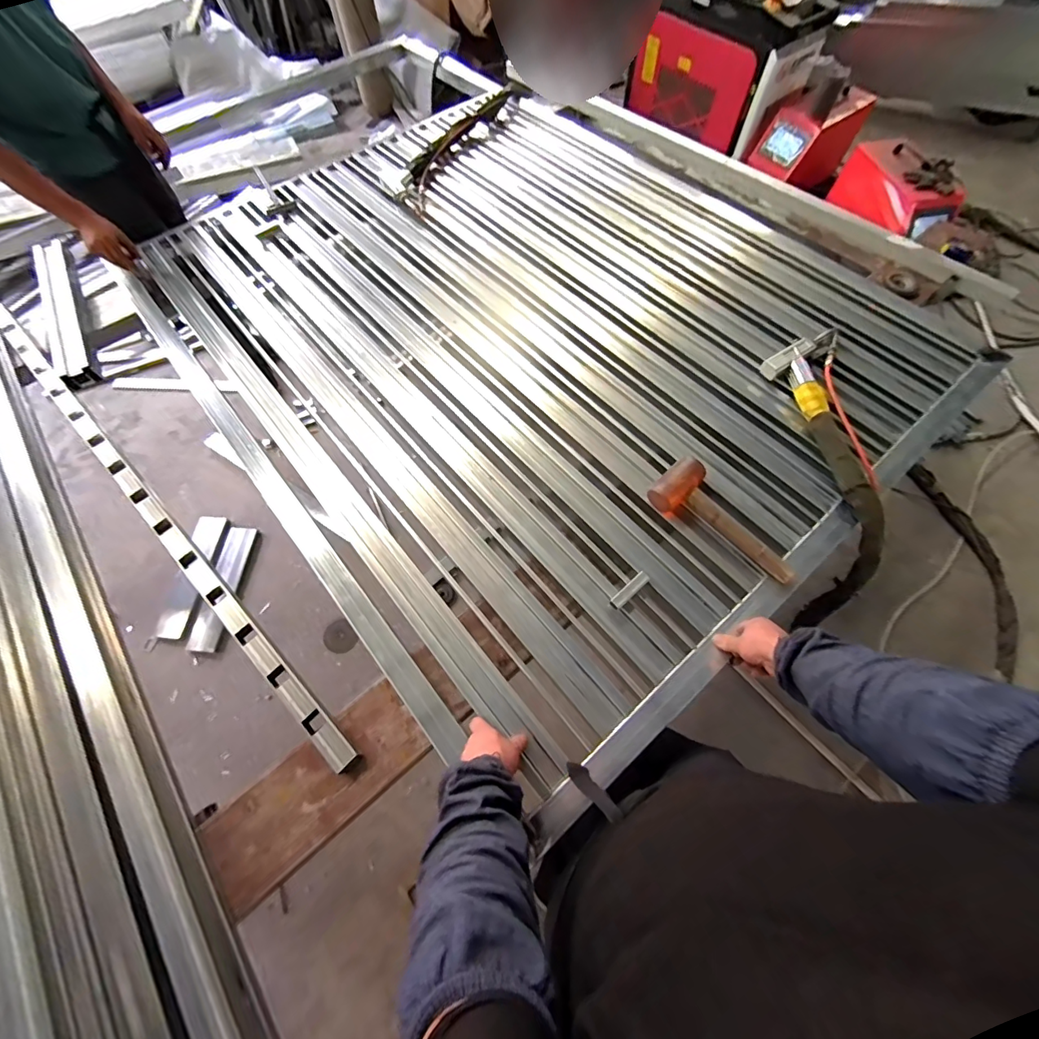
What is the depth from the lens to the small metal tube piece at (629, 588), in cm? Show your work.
Edges: (647, 574), (613, 607)
True span parallel to the image plane ≈ 8.3 cm
Span in pixels = √((647 − 613)² + (607 − 574)²) = 47 px
Focal length ≈ 450 px
Depth = focal length × true span / span in pixels = 450 × 8.3 / 47 = 79.5 cm
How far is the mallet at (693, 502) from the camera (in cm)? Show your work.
Edges: (674, 463), (789, 584)
True span parallel to the image plane ≈ 31.6 cm
Span in pixels = √((789 − 674)² + (584 − 463)²) = 167 px
Depth = focal length × true span / span in pixels = 450 × 31.6 / 167 = 85.1 cm
